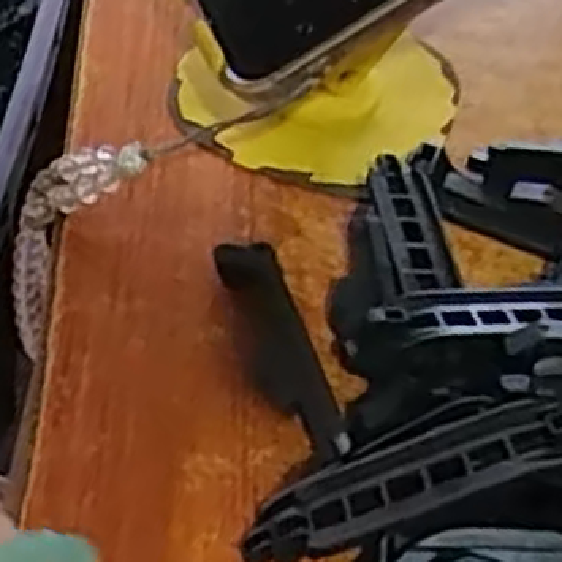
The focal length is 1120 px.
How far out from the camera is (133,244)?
12.76 inches

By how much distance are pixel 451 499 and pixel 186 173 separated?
144 mm

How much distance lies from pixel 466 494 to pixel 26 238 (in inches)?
6.27

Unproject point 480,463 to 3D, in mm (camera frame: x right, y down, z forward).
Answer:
(43, 39, 249)

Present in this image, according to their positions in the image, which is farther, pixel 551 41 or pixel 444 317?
pixel 551 41

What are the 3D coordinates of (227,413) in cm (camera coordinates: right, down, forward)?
(-1.4, 3.4, 29.4)

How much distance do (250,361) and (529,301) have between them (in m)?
0.075

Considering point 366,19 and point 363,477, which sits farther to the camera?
point 366,19

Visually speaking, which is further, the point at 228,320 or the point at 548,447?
the point at 228,320

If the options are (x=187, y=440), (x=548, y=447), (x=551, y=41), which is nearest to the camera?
(x=548, y=447)

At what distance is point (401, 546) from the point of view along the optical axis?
256mm

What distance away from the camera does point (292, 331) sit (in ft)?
0.992

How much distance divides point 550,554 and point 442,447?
0.033 metres

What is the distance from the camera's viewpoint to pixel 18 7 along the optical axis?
2.995 feet

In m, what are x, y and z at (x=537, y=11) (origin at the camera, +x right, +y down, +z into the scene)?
(0.098, -0.103, 0.423)

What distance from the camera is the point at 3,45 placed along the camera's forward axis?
0.861 metres

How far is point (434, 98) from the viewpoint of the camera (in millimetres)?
388

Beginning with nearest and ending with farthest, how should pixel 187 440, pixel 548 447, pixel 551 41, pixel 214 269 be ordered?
pixel 548 447 → pixel 187 440 → pixel 214 269 → pixel 551 41

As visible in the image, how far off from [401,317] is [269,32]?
8.8 cm

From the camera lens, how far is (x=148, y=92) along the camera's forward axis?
1.200 feet

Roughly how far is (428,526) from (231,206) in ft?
0.413

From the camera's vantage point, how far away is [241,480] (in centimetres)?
28.3

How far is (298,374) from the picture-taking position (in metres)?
0.293
